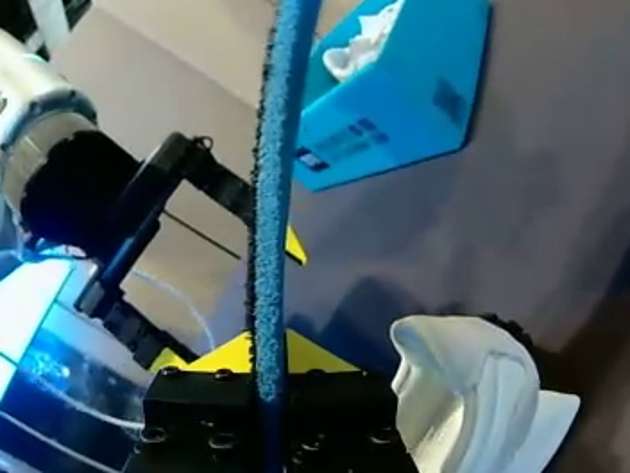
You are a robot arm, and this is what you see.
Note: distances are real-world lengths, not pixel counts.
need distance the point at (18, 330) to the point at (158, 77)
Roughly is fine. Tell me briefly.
About 138 cm.

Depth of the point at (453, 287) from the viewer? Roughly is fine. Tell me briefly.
Approximately 31 cm.

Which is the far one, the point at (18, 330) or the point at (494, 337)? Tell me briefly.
Probably the point at (18, 330).

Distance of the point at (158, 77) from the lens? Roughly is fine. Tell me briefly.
Around 158 cm.

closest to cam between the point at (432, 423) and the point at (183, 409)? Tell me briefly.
That's the point at (183, 409).

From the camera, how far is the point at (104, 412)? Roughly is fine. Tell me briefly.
About 168 cm.

